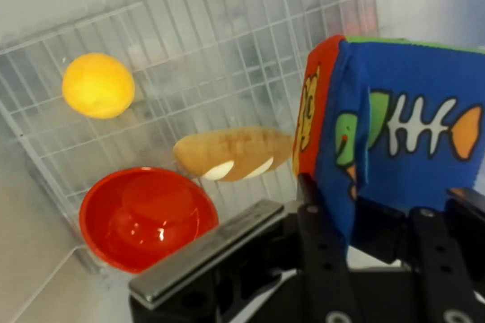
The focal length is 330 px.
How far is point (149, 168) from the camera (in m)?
0.354
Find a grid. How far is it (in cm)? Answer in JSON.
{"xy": [180, 92], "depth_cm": 38.1}
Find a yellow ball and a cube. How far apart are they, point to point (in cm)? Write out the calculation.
Yellow ball: at (98, 85), depth ≈ 31.0 cm
Cube: at (422, 125), depth ≈ 13.5 cm
Offset across the image ≈ 22.7 cm
Depth offset = 31.0 − 13.5 = 17.5 cm
Total distance = √(offset across the image² + depth offset²) = √(22.7² + 17.5²) = 28.7 cm
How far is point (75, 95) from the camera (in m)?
0.309
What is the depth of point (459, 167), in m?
0.138
